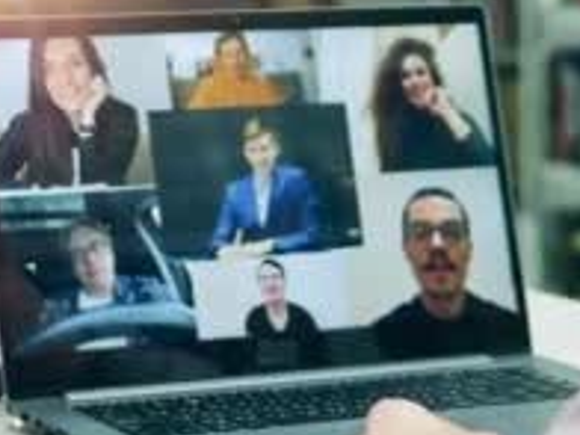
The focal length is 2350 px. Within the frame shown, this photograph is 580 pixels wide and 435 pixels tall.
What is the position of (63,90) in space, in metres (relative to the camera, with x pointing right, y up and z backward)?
(-0.14, 0.08, -1.50)

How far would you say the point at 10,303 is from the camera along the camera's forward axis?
57.4 inches

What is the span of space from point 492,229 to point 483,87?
0.33 feet

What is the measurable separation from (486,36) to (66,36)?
297mm

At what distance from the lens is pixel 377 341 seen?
1.52 m

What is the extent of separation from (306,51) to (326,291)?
164 millimetres

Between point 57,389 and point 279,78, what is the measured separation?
26 centimetres

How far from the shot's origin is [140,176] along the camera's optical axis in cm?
149

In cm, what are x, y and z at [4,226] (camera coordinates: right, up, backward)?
(-18, -1, -146)

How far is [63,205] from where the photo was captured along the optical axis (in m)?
1.48

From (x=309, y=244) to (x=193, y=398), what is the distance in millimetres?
138

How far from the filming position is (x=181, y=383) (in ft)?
4.84

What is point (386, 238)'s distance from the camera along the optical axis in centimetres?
154

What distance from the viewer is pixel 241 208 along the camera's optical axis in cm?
150

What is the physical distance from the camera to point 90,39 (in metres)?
1.52

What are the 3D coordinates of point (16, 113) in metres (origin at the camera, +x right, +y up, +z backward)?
(-0.17, 0.07, -1.49)

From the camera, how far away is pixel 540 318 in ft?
5.93

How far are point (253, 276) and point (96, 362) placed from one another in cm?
12
